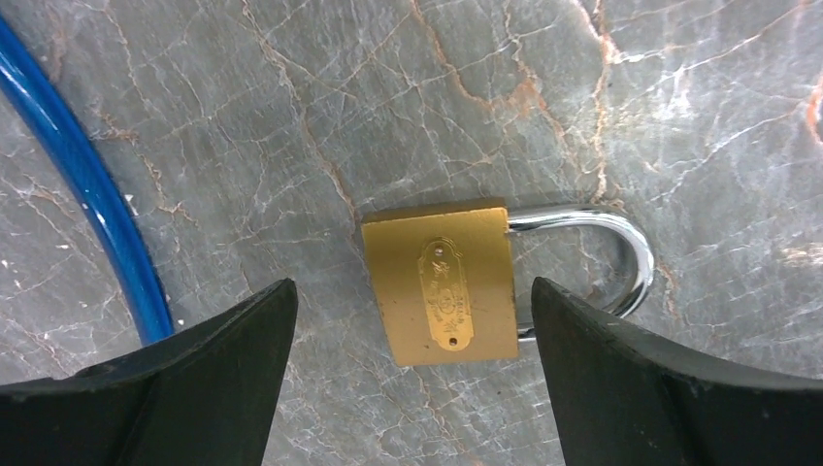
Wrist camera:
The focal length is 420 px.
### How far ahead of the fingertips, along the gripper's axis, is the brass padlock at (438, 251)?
0.006 meters

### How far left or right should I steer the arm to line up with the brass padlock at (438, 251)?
right: 0.009 meters

